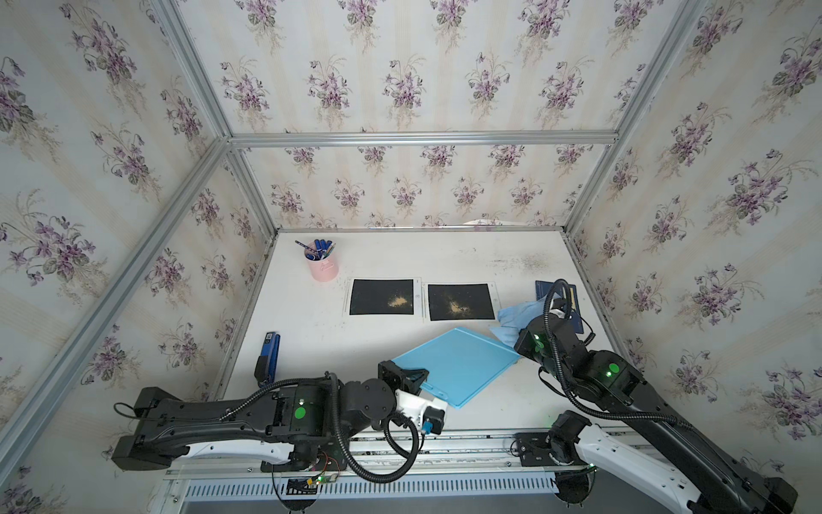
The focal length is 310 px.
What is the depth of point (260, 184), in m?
1.110
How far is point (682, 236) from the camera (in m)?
0.789
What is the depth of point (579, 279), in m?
1.094
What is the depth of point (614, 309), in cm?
104.0
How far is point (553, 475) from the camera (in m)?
0.727
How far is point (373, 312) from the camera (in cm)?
99.7
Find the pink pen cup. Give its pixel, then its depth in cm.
(325, 269), 101.9 cm
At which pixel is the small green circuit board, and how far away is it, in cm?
(321, 479), 71.1 cm
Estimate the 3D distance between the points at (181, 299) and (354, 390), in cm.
62.2
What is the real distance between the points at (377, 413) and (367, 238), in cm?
87.4
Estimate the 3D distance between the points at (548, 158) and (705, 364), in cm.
70.9
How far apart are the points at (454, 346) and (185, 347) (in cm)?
68.8
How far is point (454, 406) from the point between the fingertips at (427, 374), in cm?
10.7
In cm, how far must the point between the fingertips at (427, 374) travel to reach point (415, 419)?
13.3
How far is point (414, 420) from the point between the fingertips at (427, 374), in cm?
13.3
